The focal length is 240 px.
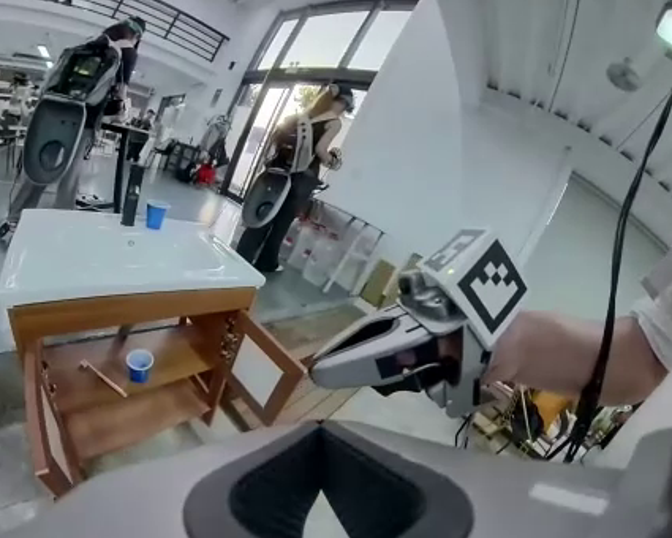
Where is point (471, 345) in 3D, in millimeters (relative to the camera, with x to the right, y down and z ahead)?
(103, 55, 160)

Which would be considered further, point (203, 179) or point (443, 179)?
point (203, 179)

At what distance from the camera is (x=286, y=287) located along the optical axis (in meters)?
1.94

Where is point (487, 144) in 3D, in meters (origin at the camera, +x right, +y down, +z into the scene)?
(1.497, -1.272, 2.098)

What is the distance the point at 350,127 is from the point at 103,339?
3054 mm

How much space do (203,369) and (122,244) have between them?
17.76 inches

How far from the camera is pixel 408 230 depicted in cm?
244.5

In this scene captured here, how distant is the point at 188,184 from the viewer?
12.345ft

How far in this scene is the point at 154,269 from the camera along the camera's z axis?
0.45m

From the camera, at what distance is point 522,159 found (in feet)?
6.42

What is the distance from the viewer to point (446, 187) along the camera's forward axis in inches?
89.94

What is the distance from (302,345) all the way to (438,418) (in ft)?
4.41

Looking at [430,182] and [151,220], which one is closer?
[151,220]

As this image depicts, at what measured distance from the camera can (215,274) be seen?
0.56 m

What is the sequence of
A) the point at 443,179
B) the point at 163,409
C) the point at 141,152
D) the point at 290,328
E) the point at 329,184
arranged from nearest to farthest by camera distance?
the point at 163,409
the point at 290,328
the point at 443,179
the point at 329,184
the point at 141,152

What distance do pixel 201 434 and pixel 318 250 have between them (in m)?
1.83

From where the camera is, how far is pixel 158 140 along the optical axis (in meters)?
3.94

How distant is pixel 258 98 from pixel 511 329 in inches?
201.57

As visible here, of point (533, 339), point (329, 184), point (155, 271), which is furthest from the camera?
point (329, 184)

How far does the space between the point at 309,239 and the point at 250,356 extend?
1.84 m

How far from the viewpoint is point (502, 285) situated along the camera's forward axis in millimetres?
159

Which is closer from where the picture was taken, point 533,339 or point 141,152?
point 533,339

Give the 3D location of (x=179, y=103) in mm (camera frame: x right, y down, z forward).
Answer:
(-3085, -3514, 3938)
